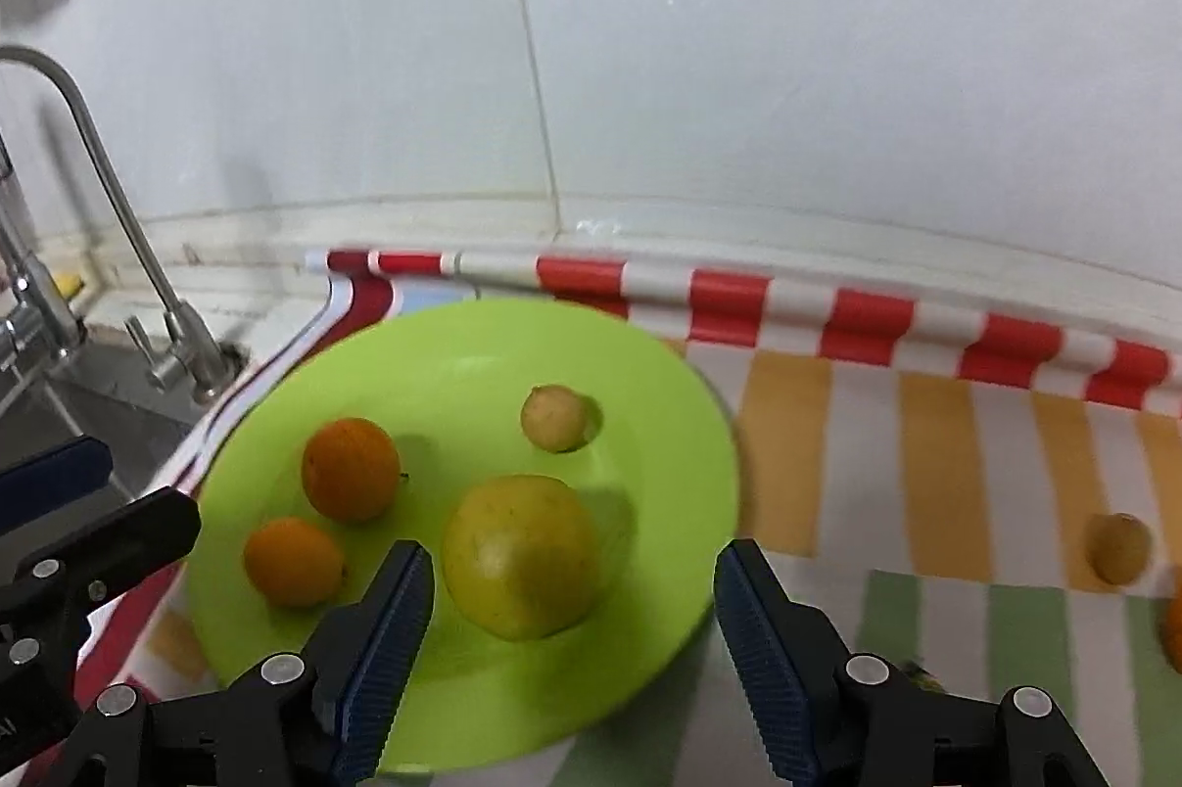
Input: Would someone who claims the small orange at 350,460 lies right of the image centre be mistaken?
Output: yes
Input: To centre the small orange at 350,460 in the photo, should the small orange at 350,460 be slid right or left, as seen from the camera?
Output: right
